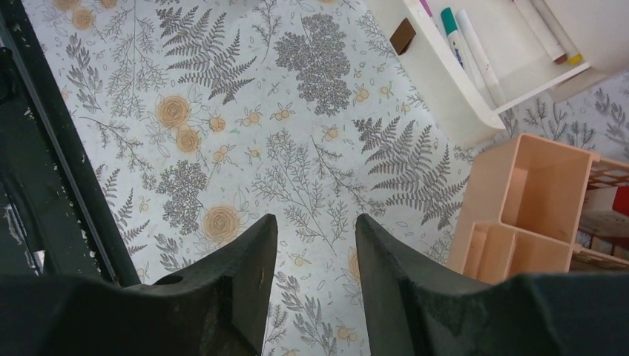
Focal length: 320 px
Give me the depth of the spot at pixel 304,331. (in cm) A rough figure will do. The spot at pixel 304,331 sits about 34 cm away.
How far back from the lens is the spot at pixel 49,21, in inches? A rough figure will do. The depth is 16 in.
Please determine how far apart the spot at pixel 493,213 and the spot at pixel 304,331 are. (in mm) 224 mm
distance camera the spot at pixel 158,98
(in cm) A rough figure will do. Looks like 38 cm.
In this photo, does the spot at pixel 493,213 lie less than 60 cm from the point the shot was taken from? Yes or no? Yes
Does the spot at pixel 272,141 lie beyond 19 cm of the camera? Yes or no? Yes
